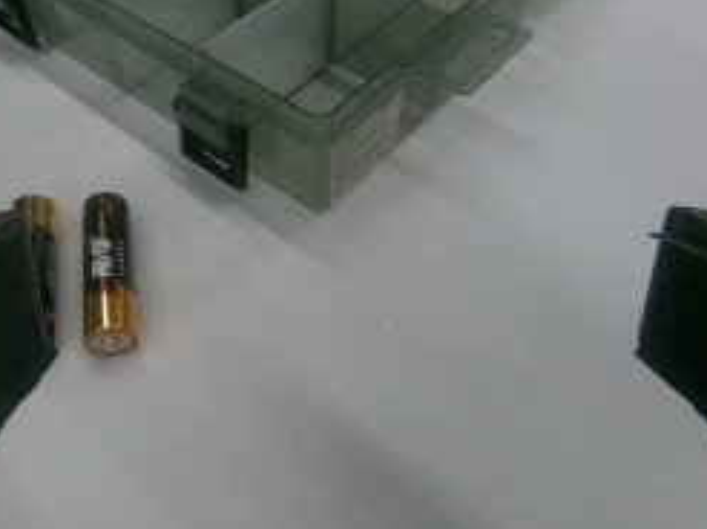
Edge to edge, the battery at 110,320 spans 0.5 in.
